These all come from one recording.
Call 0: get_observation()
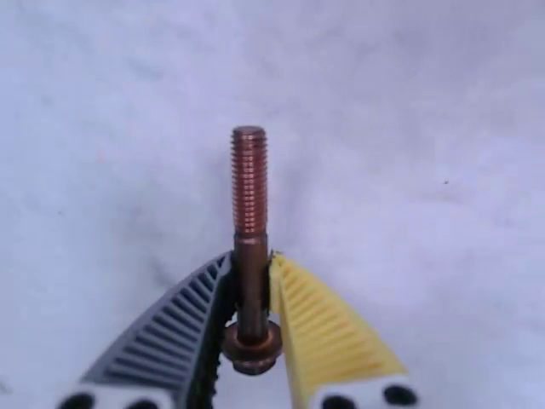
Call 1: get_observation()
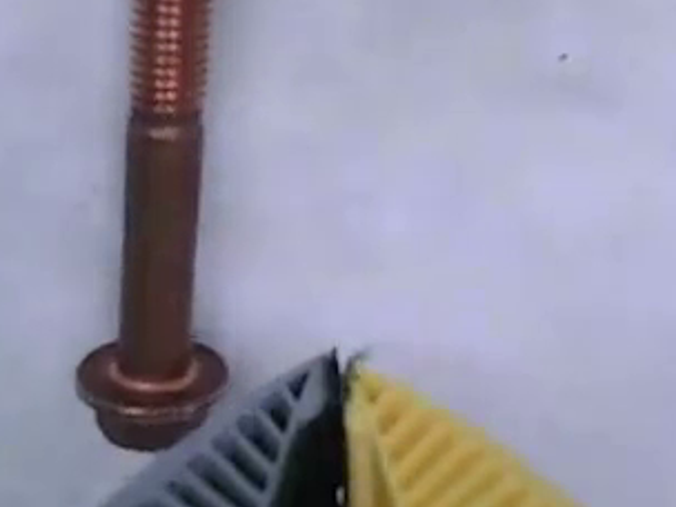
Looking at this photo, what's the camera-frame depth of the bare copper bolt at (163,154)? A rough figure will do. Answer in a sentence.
Relative to the camera, the bare copper bolt at (163,154) sits at a depth of 13 centimetres.
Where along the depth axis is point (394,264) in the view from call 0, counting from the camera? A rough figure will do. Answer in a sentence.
From where the picture was taken, point (394,264) in the view from call 0 is about 13 centimetres away.
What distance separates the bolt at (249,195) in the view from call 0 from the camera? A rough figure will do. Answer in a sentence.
Along the camera's viewing axis, the bolt at (249,195) in the view from call 0 is 11 centimetres out.
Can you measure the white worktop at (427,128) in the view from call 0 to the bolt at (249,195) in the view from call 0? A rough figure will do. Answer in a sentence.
The distance from the white worktop at (427,128) in the view from call 0 to the bolt at (249,195) in the view from call 0 is 6 centimetres.
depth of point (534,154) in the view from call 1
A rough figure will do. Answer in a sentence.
Point (534,154) in the view from call 1 has a depth from the camera of 14 centimetres.
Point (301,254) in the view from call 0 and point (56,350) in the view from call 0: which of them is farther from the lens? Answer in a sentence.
Between point (301,254) in the view from call 0 and point (56,350) in the view from call 0, the greater distance from the camera belongs to point (56,350) in the view from call 0.
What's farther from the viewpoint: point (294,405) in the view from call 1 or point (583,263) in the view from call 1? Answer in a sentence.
In terms of distance to the camera, between point (294,405) in the view from call 1 and point (583,263) in the view from call 1 the larger belongs to point (583,263) in the view from call 1.
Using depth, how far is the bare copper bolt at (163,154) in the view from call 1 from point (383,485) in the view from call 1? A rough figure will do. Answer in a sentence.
As the crow flies, the bare copper bolt at (163,154) in the view from call 1 to point (383,485) in the view from call 1 is 5 centimetres.
